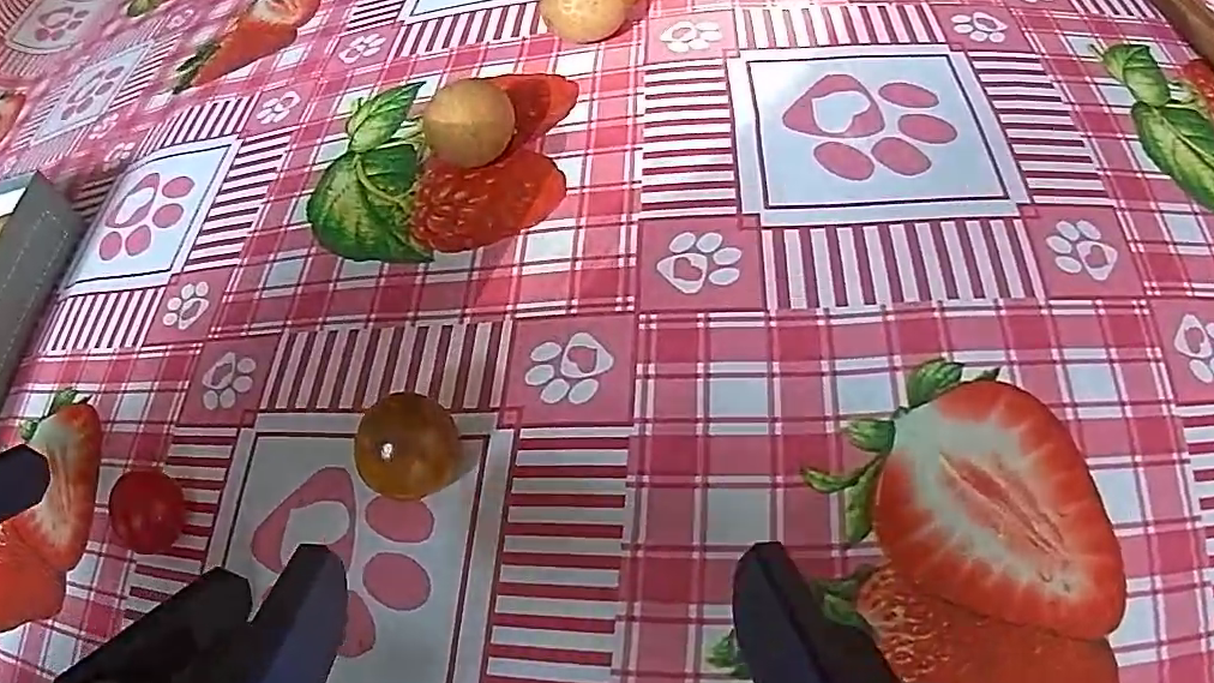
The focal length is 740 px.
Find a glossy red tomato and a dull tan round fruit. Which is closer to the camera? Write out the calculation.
Glossy red tomato: pixel (145, 502), depth ≈ 16.2 cm
Dull tan round fruit: pixel (472, 117), depth ≈ 19.2 cm
Comparison: 16.2 < 19.2
Closer to the camera: glossy red tomato
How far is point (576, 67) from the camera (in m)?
0.222
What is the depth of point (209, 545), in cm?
16.8
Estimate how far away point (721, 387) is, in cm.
15.2
